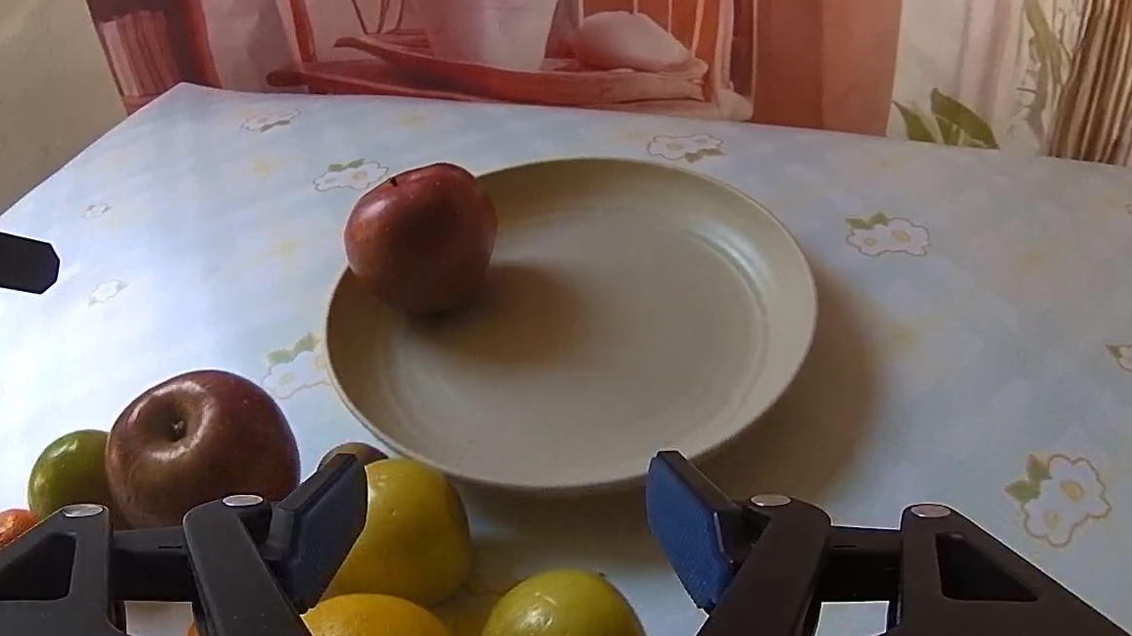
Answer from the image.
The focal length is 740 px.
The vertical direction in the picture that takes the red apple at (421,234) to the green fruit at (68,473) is down.
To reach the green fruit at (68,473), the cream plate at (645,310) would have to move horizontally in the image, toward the left.
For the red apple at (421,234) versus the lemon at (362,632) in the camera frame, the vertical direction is up.
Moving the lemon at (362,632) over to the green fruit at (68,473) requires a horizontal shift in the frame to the left.
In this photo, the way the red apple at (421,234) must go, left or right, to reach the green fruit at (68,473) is left.
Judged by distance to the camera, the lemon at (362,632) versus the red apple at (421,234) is closer.
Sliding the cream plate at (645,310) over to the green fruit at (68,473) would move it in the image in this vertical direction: down.
